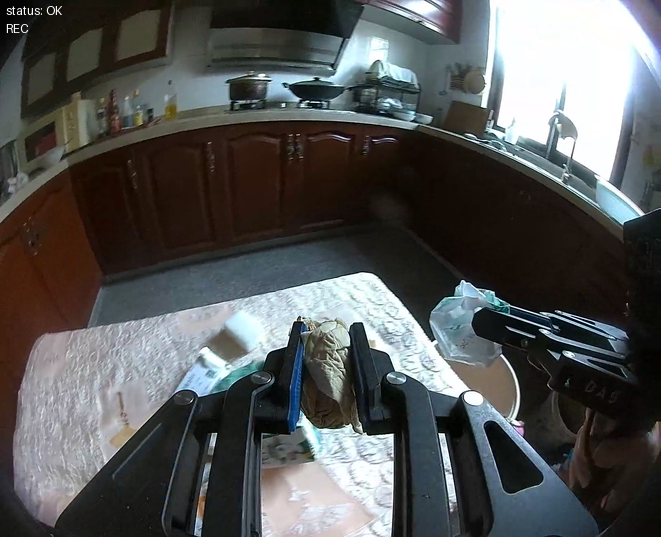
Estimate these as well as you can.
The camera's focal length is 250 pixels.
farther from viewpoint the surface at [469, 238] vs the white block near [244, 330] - The surface at [469, 238].
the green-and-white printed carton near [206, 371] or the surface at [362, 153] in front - The green-and-white printed carton near [206, 371].
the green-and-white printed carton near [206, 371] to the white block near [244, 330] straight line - 0.09 m.
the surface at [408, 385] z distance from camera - 0.07 m.
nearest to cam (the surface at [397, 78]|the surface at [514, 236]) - The surface at [514, 236].
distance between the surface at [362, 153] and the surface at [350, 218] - 0.44 m.
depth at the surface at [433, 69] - 1.57 m.
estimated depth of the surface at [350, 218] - 1.63 m.
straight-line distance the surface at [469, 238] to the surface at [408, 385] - 1.45 m.
